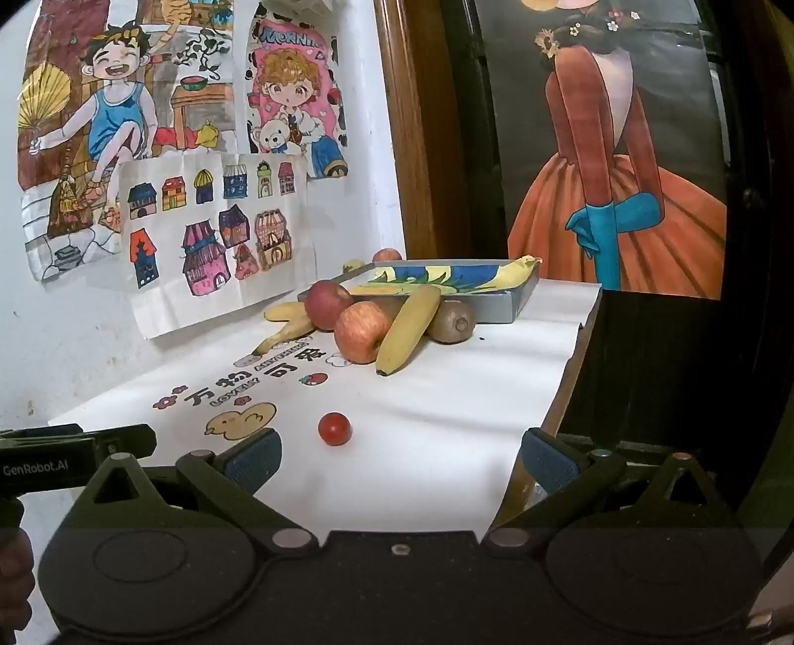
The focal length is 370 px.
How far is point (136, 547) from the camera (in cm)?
4.2
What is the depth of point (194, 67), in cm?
40.0
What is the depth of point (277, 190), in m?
0.60
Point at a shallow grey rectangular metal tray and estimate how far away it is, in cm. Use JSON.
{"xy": [497, 307], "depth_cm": 44.4}
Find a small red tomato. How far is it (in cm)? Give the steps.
Pixel: (335, 428)
Edges: (318, 429), (351, 429)
Apparent size = 351 − 318 = 33 px
Real size ≈ 2.5 cm
Distance from the camera = focal length × real size ÷ apparent size = 370 × 2.5 ÷ 33 = 28.0 cm
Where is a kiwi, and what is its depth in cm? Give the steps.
Pixel: (453, 323)
Edges: (443, 343), (464, 303)
Apparent size = √((464 − 443)² + (343 − 303)²) = 45 px
Real size ≈ 5.1 cm
Distance from the camera = focal length × real size ÷ apparent size = 370 × 5.1 ÷ 45 = 41.9 cm
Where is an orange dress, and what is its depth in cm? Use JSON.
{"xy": [676, 256], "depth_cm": 71.0}
